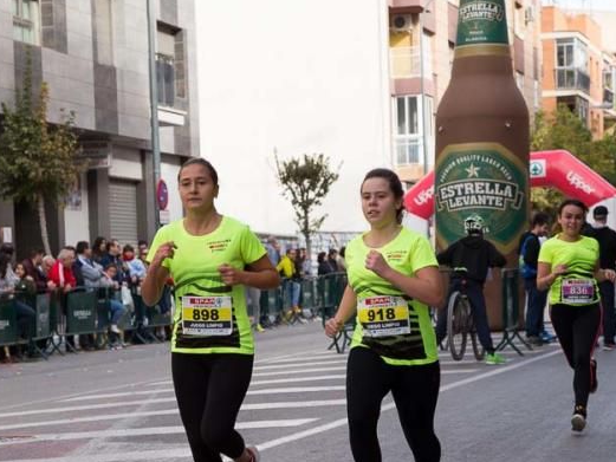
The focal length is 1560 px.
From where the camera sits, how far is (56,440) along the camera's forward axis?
11938 millimetres

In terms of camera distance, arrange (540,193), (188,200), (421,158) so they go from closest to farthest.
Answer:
(188,200) → (421,158) → (540,193)

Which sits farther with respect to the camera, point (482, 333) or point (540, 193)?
point (540, 193)

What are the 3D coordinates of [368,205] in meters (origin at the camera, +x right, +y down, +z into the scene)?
(0.29, -0.12, 7.53)

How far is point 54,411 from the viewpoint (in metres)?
14.5

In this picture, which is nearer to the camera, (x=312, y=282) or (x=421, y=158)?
(x=312, y=282)

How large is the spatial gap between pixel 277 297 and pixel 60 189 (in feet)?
17.5

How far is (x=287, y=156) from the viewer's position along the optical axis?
194 ft

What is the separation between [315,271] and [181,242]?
4083 cm

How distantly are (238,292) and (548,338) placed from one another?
17.9m

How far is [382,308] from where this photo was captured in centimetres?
745

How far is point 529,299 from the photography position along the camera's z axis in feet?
79.0

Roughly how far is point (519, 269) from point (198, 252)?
58.3 ft

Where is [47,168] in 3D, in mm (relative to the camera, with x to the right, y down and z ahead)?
(-5262, -1271, 31459)

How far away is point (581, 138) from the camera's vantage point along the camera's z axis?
241 feet

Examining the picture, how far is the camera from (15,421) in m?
13.7

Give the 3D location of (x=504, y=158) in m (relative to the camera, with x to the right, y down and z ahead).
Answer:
(3.26, -1.20, 26.22)

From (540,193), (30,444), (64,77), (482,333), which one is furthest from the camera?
(540,193)

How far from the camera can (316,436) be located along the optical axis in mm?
11760

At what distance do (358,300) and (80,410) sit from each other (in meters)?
7.45

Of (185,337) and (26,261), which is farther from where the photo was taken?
(26,261)

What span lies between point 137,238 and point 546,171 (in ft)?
36.4

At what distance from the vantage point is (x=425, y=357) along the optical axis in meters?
7.45
